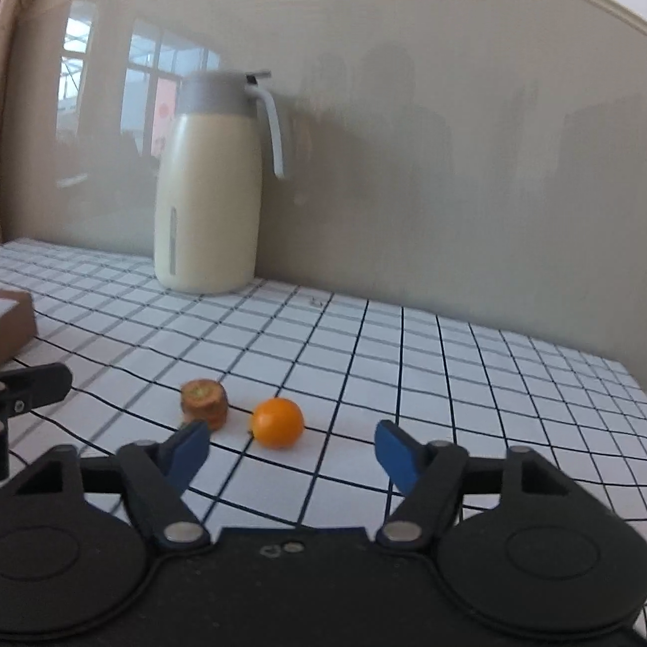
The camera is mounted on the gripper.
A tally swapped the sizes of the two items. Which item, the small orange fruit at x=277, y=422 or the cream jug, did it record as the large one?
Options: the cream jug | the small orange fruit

the small orange fruit

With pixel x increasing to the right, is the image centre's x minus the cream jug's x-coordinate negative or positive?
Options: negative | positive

positive

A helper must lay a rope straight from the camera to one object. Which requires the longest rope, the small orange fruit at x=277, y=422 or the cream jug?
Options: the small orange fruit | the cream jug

the cream jug

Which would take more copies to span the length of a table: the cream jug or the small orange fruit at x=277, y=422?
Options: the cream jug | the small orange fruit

the small orange fruit

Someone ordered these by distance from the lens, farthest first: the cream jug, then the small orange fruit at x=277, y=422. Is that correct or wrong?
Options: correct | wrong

correct

